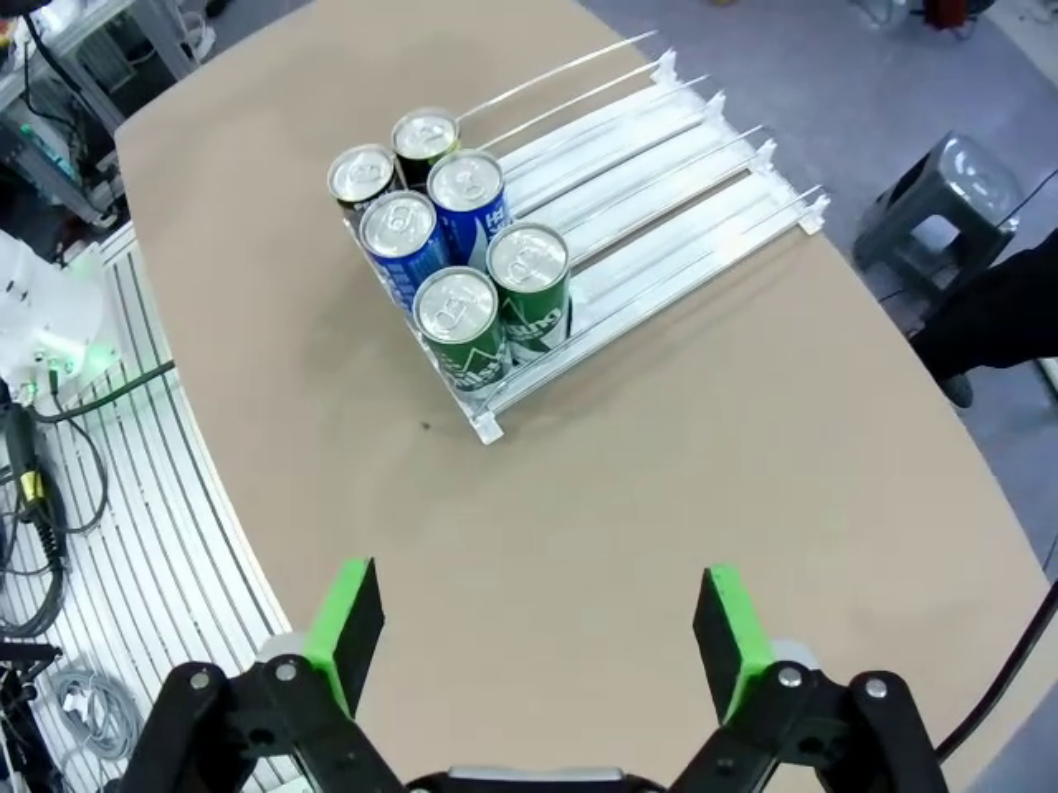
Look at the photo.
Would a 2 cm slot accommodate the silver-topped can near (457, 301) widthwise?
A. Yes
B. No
B
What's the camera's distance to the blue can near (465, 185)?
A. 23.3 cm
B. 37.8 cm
B
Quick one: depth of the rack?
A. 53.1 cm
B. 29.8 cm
A
